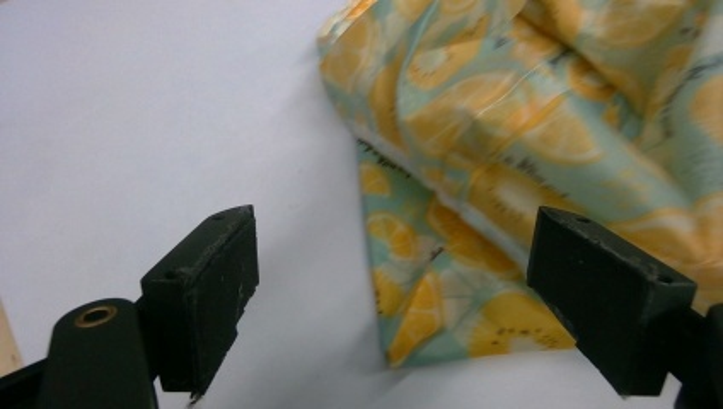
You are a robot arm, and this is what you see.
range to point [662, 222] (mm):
110
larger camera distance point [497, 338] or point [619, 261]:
point [497, 338]
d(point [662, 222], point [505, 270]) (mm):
63
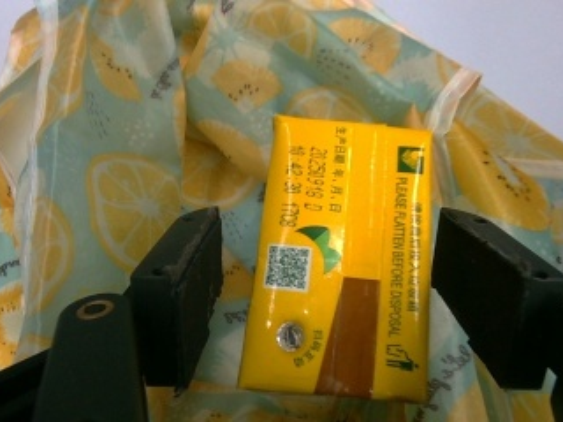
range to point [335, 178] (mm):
101
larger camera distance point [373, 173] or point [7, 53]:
point [7, 53]
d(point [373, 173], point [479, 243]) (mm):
33
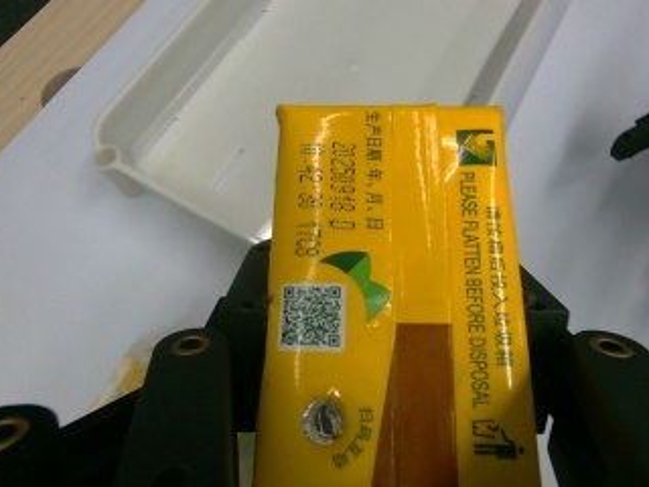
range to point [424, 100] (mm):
305
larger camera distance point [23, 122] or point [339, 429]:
point [23, 122]
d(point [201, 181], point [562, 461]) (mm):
260
